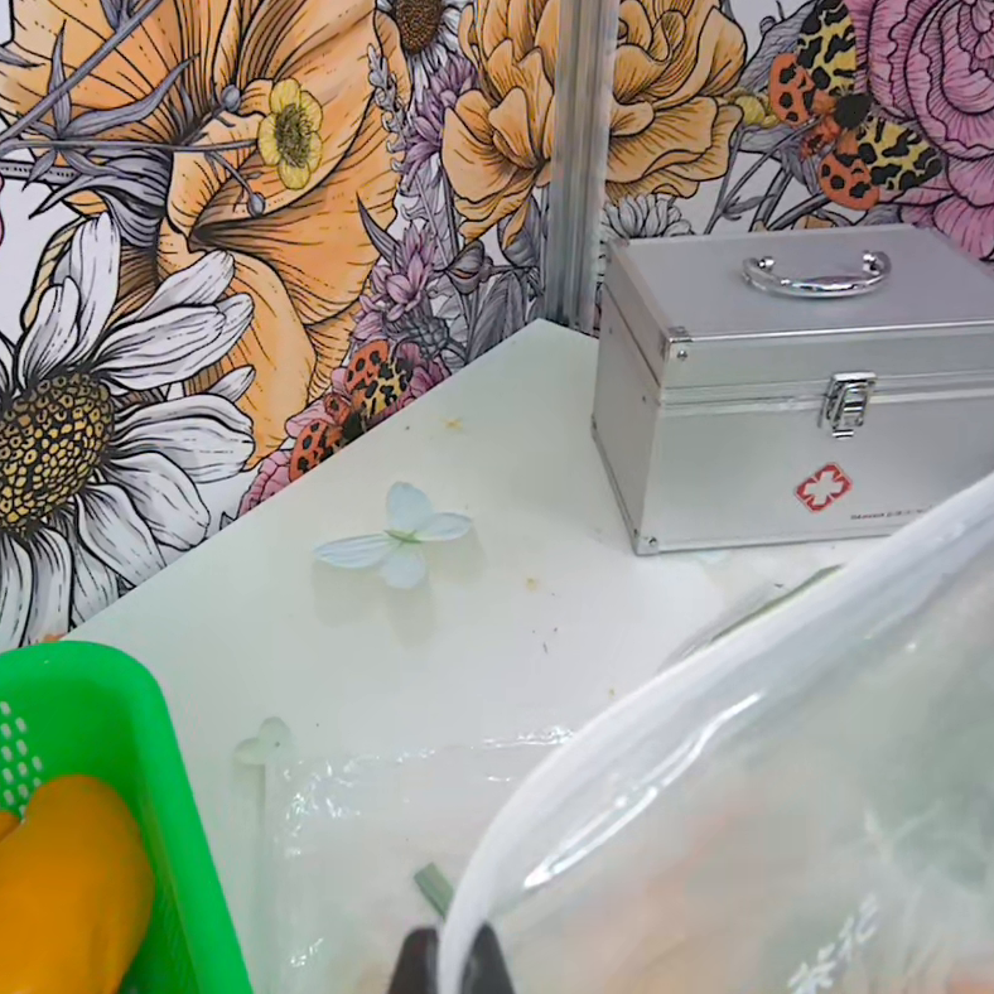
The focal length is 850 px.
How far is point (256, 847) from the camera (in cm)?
45.3
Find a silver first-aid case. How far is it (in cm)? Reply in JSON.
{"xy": [815, 377], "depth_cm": 54.3}
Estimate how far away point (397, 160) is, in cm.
66.8
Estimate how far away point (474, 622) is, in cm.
57.6
